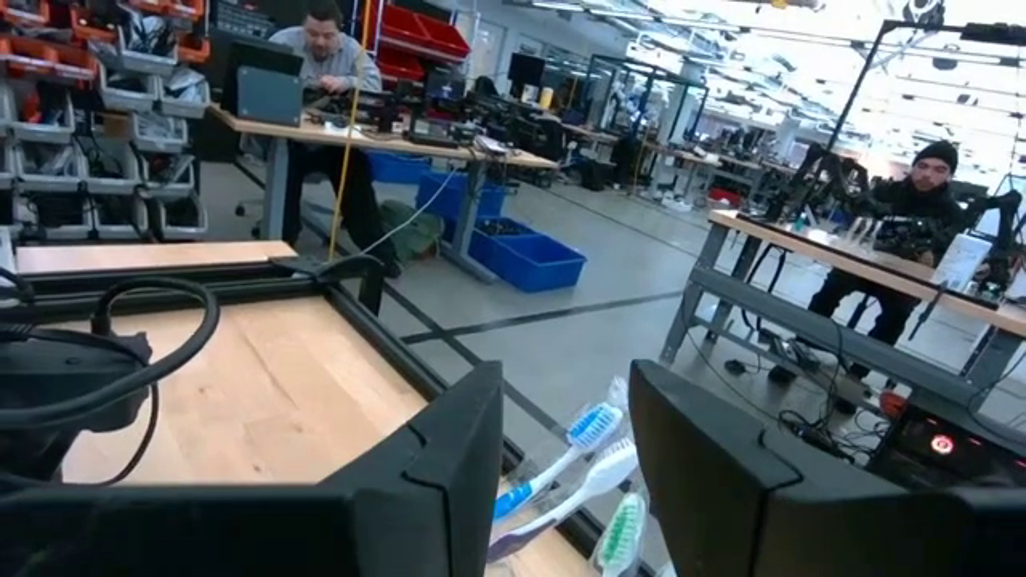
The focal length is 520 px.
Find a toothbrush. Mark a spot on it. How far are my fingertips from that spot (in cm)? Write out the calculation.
Where the fingertips would meet: pixel (565, 379), depth ~ 10.9 cm
Toothbrush: pixel (593, 427), depth ~ 26.7 cm
Ahead = object depth - fingertip depth = 26.7 - 10.9 = 15.8 cm
Right of the fingertips ~ 3.0 cm
Down from the fingertips ~ 5.2 cm
Total distance = sqrt(ahead**2 + right**2 + down**2) = sqrt(15.8**2 + 3.0**2 + 5.2**2) = 16.9 cm
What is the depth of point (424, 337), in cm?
232.4
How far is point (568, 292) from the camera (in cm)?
327.0
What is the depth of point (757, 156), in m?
5.128
